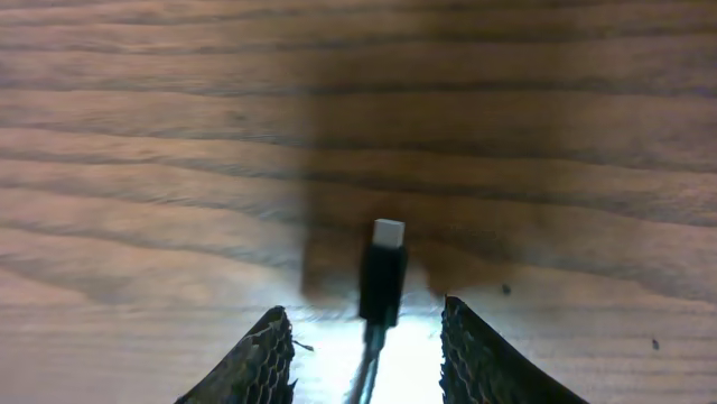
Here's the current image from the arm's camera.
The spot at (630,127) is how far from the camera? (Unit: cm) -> Judging by eye, the spot at (630,127) is 9.0 cm from the camera.
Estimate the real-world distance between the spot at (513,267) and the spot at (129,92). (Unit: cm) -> distance from the spot at (513,267) to the spot at (129,92) is roughly 12.1 cm
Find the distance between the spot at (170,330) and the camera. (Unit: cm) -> The z-distance from the camera to the spot at (170,330) is 11.8 cm.
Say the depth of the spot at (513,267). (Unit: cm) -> The distance between the lens and the spot at (513,267) is 10.0 cm.
